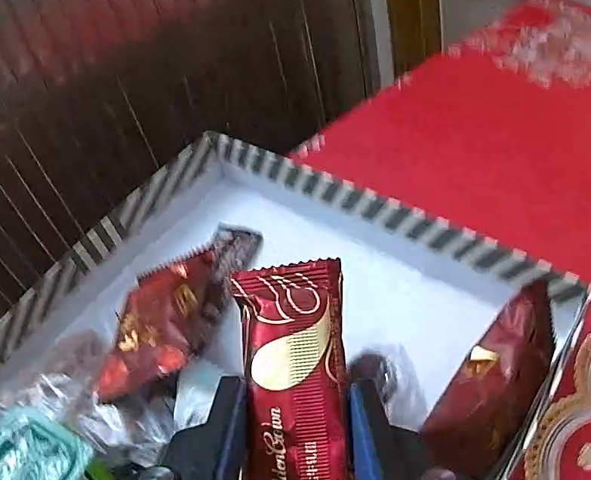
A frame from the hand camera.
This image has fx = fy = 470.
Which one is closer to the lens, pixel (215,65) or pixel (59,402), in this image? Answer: pixel (59,402)
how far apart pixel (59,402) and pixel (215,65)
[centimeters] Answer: 40.8 cm
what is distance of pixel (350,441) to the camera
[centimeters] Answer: 10.5 cm
